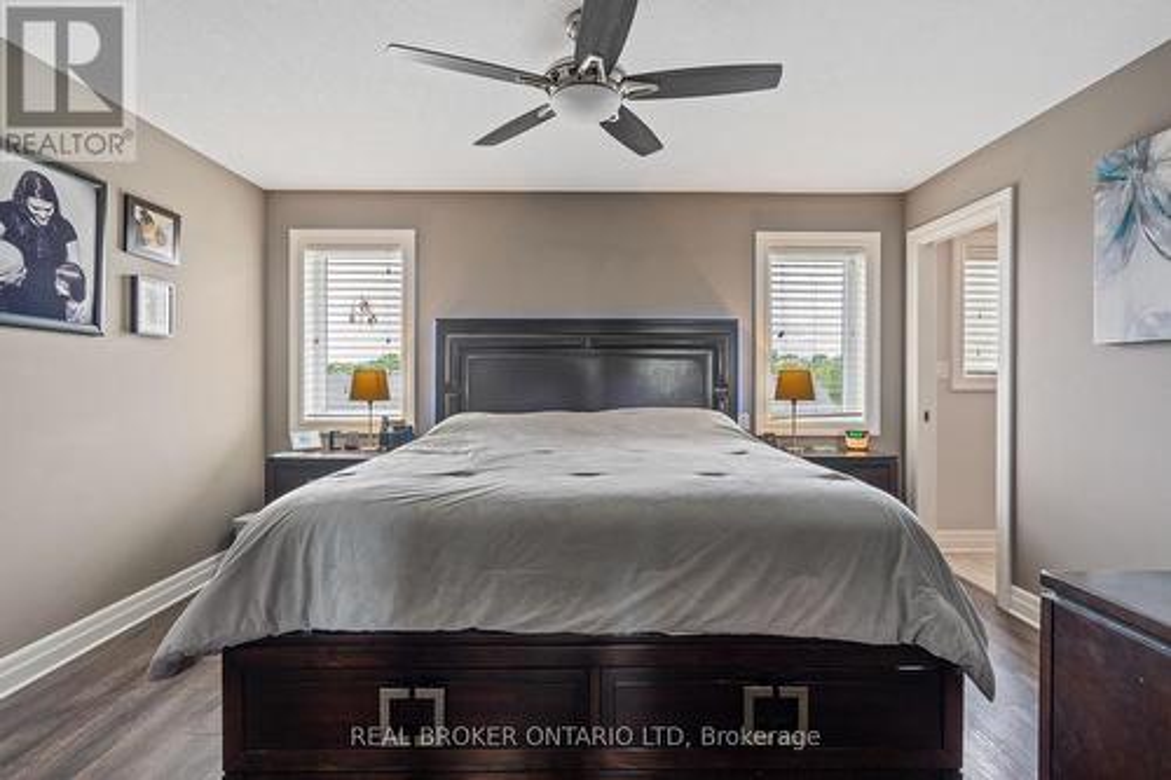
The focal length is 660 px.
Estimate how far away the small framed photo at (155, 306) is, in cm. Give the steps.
Opposite edges: (152, 277), (153, 338)
True span ≈ 30.6 cm
Span in the image = sqrt((153 - 152)^2 + (338 - 277)^2) = 61 px
Distance = focal length * true span / span in the image = 660 * 30.6 / 61 = 331.1 cm
